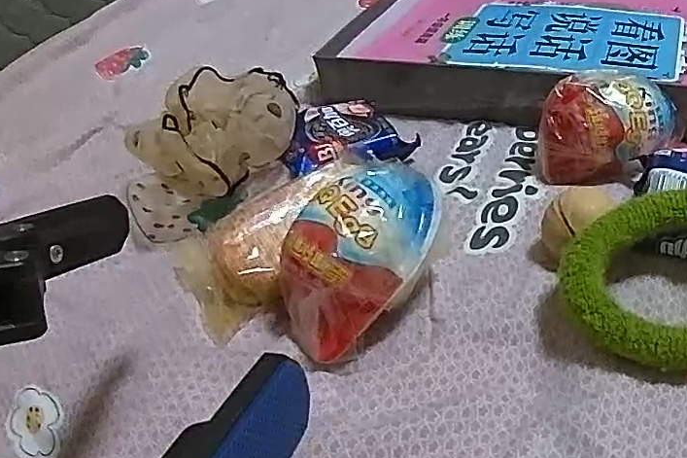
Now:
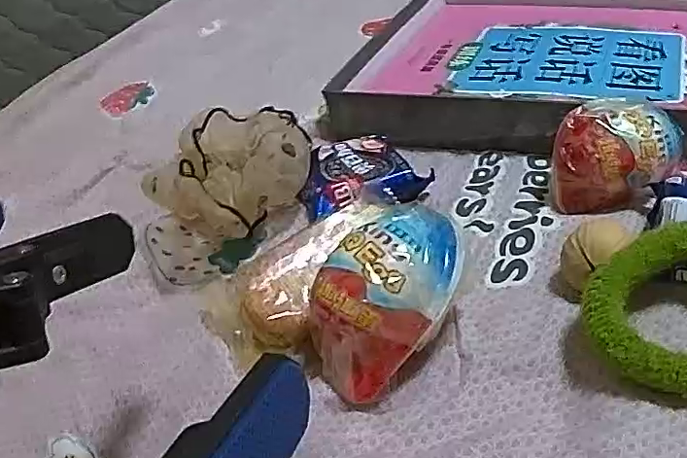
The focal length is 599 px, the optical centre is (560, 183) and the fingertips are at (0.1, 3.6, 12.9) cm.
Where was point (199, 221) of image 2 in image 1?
[180, 178]
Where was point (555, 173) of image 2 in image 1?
[542, 143]
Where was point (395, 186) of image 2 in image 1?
[379, 149]
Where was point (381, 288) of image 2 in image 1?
[352, 242]
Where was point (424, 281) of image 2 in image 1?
[396, 237]
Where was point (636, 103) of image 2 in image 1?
[629, 75]
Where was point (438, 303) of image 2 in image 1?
[411, 262]
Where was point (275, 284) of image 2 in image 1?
[249, 239]
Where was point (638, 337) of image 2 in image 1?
[617, 306]
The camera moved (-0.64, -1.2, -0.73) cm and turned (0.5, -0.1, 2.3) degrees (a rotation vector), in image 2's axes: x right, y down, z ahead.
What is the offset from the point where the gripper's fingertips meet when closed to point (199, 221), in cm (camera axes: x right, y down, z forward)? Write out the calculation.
Same point in image 1: (180, 178)
Lens distortion: too large to triangulate
Estimated depth ≈ 26.6 cm
Right of the camera ≈ -18.5 cm
Down from the camera ≈ 1.9 cm
From the fingertips = (right, down, depth) − fingertips = (-18.5, 1.9, 26.6) − (0.1, 3.6, 12.9) = (-18.6, -1.7, 13.7) cm
Would closing now pinch that exact spot? no
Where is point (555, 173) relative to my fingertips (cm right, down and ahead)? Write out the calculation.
Same point in image 1: (542, 143)
Lens distortion: small
Corrected for the turn = (542, 143) rotated by (-0.5, 0.1, -2.3) degrees = (542, 149)
Parallax in y = 149 − 173 = -24 px
Pixels from centre = 149 − 183 = -34 px
Depth = (focal length × move down − pixels from centre × move ahead) / parallax = (599 × (-1.2) − (-34) × (-0.73)) / (-24) = (-718.8 − 24.82) / (-24) = -743.62 / (-24) = 31.0 cm
Right of the camera = (x − centre x) × depth / focal length = (555 − 560) × 31.0 / 599 = -0.3 cm
Down from the camera = (y − centre y) × depth / focal length = (173 − 183) × 31.0 / 599 = -0.5 cm
From the fingertips = (right, down, depth) − fingertips = (-0.3, -0.5, 31.0) − (0.1, 3.6, 12.9) = (-0.4, -4.1, 18.1) cm
Would closing now pinch that exact spot? no
